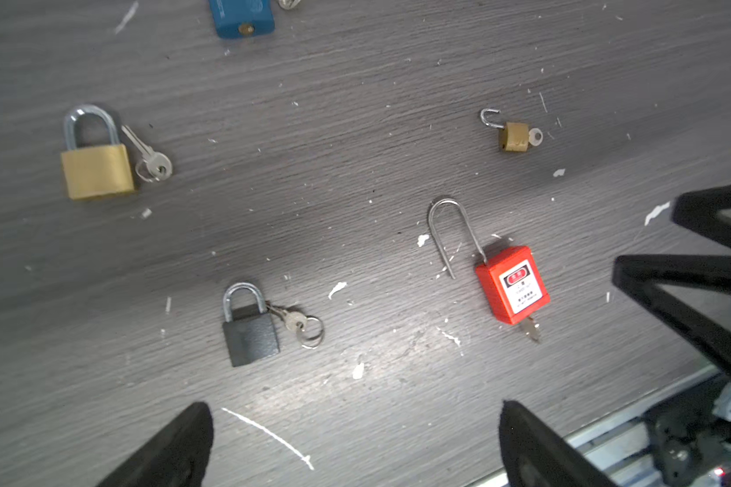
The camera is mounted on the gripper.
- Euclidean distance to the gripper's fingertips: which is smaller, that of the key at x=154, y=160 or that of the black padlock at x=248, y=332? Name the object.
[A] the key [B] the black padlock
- B
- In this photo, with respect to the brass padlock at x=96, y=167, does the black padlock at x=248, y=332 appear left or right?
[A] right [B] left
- A
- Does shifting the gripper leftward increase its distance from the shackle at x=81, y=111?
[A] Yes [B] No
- B
